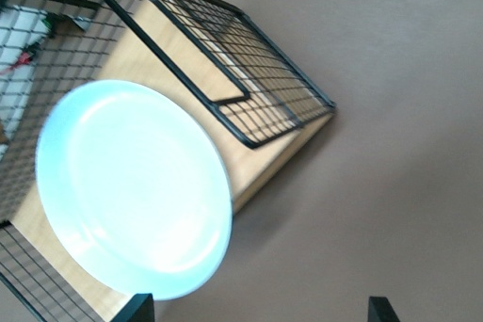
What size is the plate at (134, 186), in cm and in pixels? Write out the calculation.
Physical size ≈ 18.8 cm
Edge pixels: (54, 109), (215, 270)
Size in the image = √((215 - 54)² + (270 - 109)²) = 228 px
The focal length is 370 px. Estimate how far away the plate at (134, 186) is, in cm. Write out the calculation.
Depth = focal length · physical size / size in the image = 370 · 18.8 / 228 = 30.5 cm
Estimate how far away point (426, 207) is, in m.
0.41
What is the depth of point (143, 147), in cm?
30.4
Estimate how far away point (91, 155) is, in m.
0.32
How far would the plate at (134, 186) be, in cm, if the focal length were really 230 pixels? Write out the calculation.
Depth = focal length · physical size / size in the image = 230 · 18.8 / 228 = 19.0 cm
